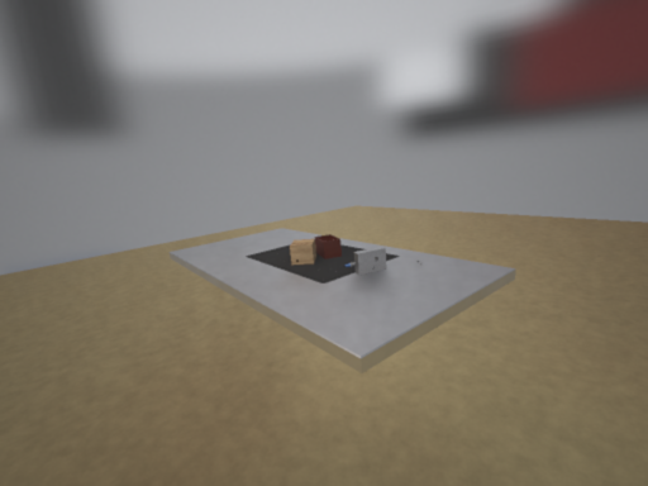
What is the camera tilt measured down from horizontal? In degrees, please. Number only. 13
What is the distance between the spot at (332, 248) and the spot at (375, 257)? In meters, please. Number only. 0.187
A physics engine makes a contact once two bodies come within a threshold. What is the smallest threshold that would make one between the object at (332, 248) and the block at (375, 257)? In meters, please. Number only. 0.174
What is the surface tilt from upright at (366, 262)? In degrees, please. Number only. 1
